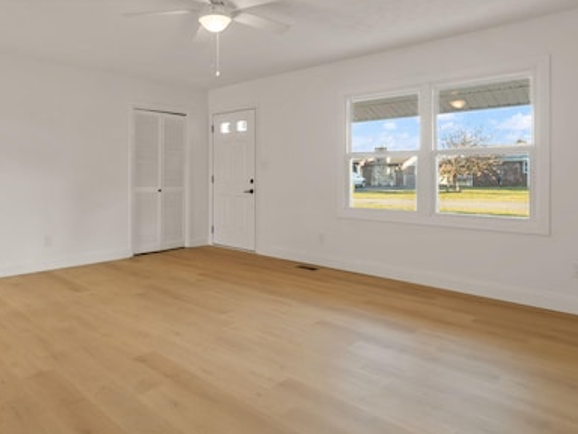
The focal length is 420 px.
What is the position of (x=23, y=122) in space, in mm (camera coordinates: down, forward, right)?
(-1119, 4576, -3169)

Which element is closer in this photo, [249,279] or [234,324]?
[234,324]

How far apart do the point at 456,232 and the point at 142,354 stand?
327 centimetres

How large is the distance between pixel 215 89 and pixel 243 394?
17.5 ft

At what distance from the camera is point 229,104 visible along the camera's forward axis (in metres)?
6.45

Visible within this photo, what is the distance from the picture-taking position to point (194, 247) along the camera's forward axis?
671 cm

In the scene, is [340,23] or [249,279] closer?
[340,23]

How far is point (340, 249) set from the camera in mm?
5380

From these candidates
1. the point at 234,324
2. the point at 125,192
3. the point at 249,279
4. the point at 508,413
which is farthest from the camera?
the point at 125,192

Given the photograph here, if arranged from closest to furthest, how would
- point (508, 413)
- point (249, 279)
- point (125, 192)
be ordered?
point (508, 413)
point (249, 279)
point (125, 192)

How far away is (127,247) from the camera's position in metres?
5.79

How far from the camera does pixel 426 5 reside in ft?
11.3

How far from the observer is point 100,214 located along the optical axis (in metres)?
5.43

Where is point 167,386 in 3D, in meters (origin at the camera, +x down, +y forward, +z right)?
(0.95, 2.40, -0.70)

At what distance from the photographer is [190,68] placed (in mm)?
5254

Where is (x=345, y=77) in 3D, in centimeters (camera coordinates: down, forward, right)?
(-175, 515, 68)

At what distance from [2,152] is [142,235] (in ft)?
7.29

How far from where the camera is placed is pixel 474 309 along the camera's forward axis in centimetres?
394

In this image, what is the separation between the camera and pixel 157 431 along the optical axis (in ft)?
6.52

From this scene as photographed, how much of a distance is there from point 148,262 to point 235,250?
1.46m

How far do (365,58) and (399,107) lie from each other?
0.74m

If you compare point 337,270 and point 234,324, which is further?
point 337,270

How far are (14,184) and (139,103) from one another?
2.02 metres
